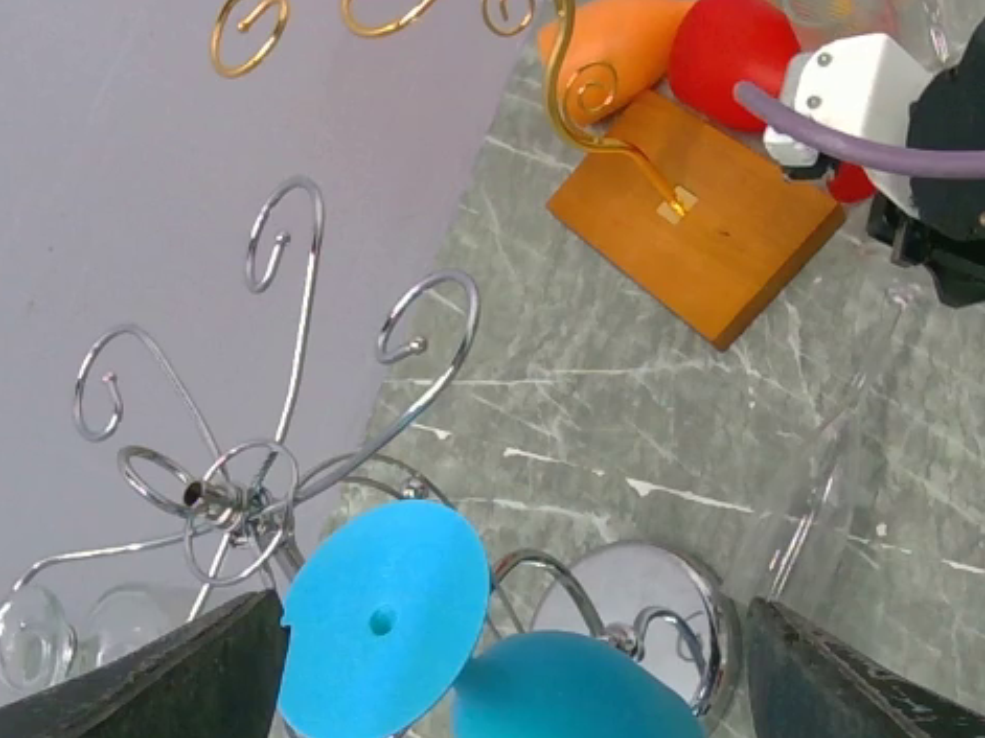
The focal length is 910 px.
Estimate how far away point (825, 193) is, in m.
0.590
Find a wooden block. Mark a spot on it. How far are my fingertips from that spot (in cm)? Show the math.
Where the fingertips would meet: pixel (510, 611), depth: about 14.9 cm
Wooden block: pixel (714, 260), depth: about 62.2 cm
Forward = object depth - fingertip depth = 62.2 - 14.9 = 47.3 cm
Right of the fingertips: about 12.1 cm
Down from the fingertips: about -18.6 cm
Straight-line distance = sqrt(forward^2 + right^2 + down^2) = sqrt(47.3^2 + 12.1^2 + (-18.6)^2) = 52.2 cm
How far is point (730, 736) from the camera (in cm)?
53.6
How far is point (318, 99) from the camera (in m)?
0.691
